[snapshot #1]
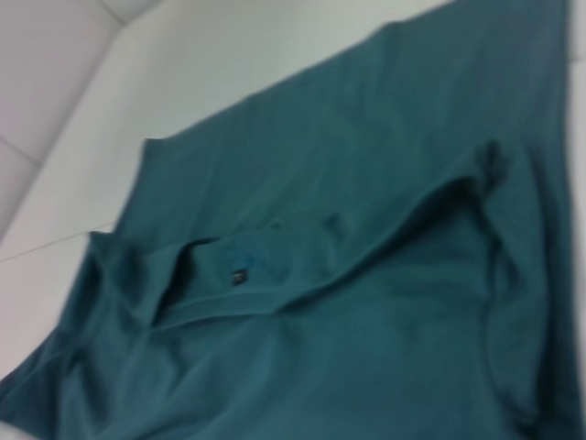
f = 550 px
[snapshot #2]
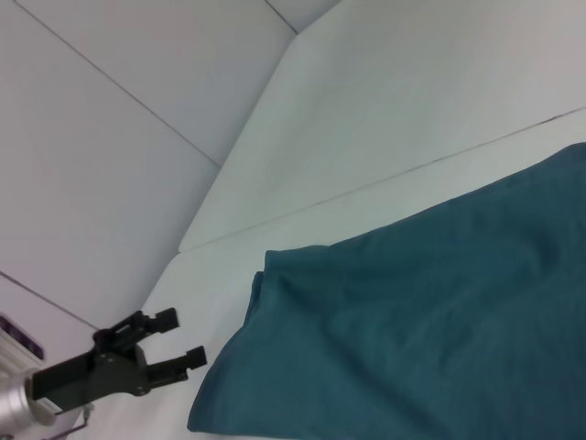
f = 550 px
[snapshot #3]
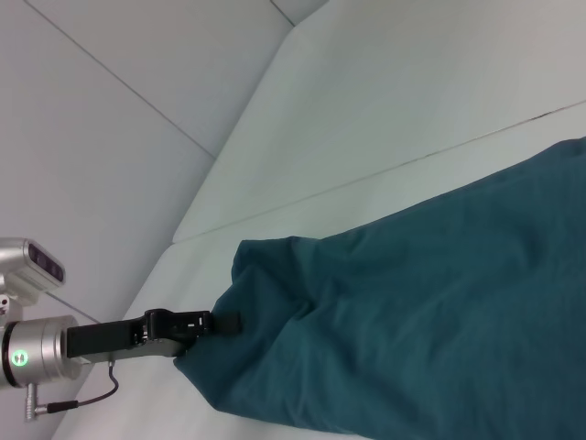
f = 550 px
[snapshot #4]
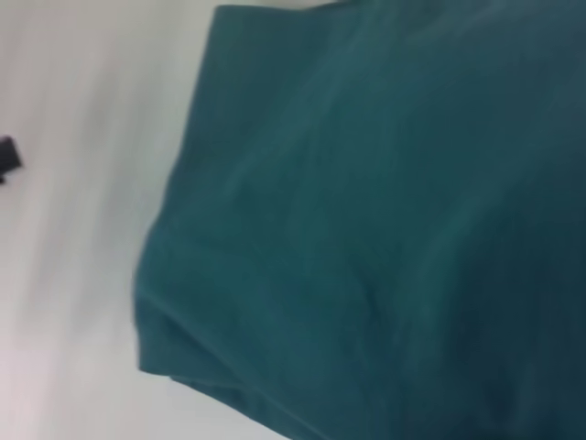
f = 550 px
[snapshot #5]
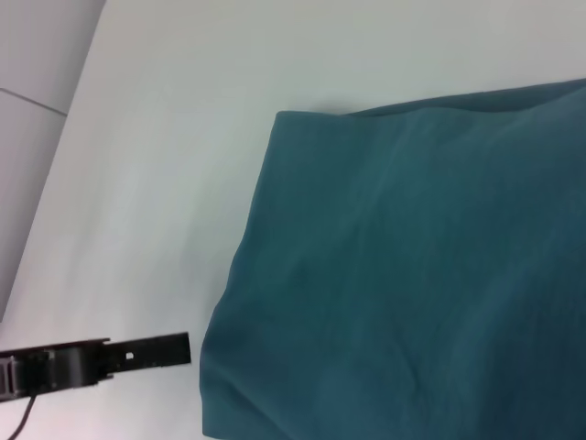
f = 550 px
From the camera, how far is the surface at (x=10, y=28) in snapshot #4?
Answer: The surface at (x=10, y=28) in snapshot #4 has a depth from the camera of 58.6 centimeters.
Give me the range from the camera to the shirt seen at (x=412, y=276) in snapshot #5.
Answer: The distance between the lens and the shirt seen at (x=412, y=276) in snapshot #5 is 30.9 centimeters.
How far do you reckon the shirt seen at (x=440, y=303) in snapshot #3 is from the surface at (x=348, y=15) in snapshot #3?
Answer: The 3D distance between the shirt seen at (x=440, y=303) in snapshot #3 and the surface at (x=348, y=15) in snapshot #3 comes to 75.0 centimeters.
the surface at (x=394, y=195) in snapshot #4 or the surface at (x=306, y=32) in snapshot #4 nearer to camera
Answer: Of the surface at (x=394, y=195) in snapshot #4 and the surface at (x=306, y=32) in snapshot #4, the lower depth value goes to the surface at (x=394, y=195) in snapshot #4.
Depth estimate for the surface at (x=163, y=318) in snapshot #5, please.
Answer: The camera sees the surface at (x=163, y=318) in snapshot #5 at a depth of 47.6 centimeters.
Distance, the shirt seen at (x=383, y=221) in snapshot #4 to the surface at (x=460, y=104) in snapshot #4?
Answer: Measured in 3D, the distance from the shirt seen at (x=383, y=221) in snapshot #4 to the surface at (x=460, y=104) in snapshot #4 is 6.5 centimeters.
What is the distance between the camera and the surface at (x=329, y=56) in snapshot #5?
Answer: The camera sees the surface at (x=329, y=56) in snapshot #5 at a depth of 41.0 centimeters.
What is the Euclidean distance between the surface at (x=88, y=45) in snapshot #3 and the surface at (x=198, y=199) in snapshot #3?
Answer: The direct distance between the surface at (x=88, y=45) in snapshot #3 and the surface at (x=198, y=199) in snapshot #3 works out to 32.3 centimeters.
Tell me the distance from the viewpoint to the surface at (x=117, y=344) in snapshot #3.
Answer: The camera sees the surface at (x=117, y=344) in snapshot #3 at a depth of 48.9 centimeters.
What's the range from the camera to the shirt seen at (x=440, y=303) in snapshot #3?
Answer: The shirt seen at (x=440, y=303) in snapshot #3 appears at a camera distance of 40.1 centimeters.
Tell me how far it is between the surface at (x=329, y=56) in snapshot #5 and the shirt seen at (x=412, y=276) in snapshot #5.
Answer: Measured point to point, the surface at (x=329, y=56) in snapshot #5 and the shirt seen at (x=412, y=276) in snapshot #5 are 18.7 centimeters apart.
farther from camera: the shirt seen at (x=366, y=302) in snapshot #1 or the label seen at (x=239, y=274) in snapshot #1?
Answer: From the camera's viewpoint, the farther of the shirt seen at (x=366, y=302) in snapshot #1 and the label seen at (x=239, y=274) in snapshot #1 is the label.
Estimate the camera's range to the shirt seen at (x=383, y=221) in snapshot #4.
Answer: The shirt seen at (x=383, y=221) in snapshot #4 sits 27.2 centimeters from the camera.
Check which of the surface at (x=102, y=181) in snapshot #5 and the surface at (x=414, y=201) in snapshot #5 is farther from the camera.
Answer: From the camera's viewpoint, the farther of the surface at (x=102, y=181) in snapshot #5 and the surface at (x=414, y=201) in snapshot #5 is the surface at (x=102, y=181) in snapshot #5.
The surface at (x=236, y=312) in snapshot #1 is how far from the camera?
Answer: The depth at the surface at (x=236, y=312) in snapshot #1 is 44.6 centimeters.
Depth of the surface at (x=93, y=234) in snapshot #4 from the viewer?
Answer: From where the picture was taken, the surface at (x=93, y=234) in snapshot #4 is about 43.2 centimeters away.
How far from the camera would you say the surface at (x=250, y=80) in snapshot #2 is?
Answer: The surface at (x=250, y=80) in snapshot #2 appears at a camera distance of 116.2 centimeters.
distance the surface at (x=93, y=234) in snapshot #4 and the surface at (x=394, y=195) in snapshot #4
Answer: Straight-line distance, the surface at (x=93, y=234) in snapshot #4 to the surface at (x=394, y=195) in snapshot #4: 26.1 centimeters.
